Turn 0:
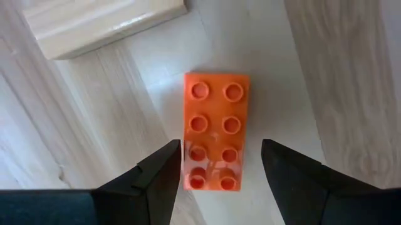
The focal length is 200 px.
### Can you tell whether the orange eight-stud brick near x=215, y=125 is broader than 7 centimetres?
No.

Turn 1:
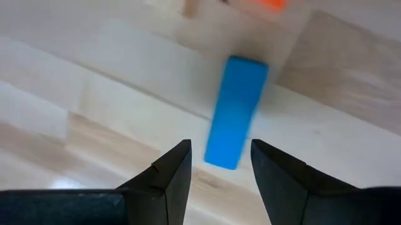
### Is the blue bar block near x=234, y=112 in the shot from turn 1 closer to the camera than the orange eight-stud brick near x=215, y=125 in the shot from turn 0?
No.

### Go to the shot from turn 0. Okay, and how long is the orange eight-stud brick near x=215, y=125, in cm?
Roughly 6.4 centimetres.

